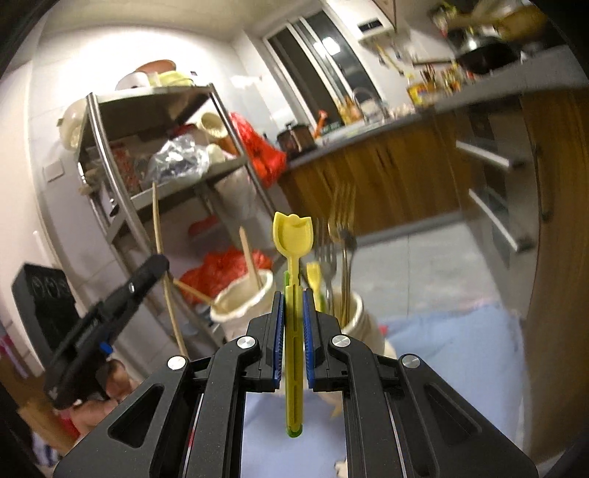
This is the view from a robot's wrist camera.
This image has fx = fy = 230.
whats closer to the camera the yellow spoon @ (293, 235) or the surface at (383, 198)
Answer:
the yellow spoon @ (293, 235)
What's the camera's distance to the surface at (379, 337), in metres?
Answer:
0.187 metres
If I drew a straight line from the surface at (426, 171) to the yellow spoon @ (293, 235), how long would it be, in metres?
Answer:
1.427 metres
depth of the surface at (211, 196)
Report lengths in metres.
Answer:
1.105 metres
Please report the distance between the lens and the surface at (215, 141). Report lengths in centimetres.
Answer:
118.7 centimetres
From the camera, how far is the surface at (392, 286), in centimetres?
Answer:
111.3 centimetres
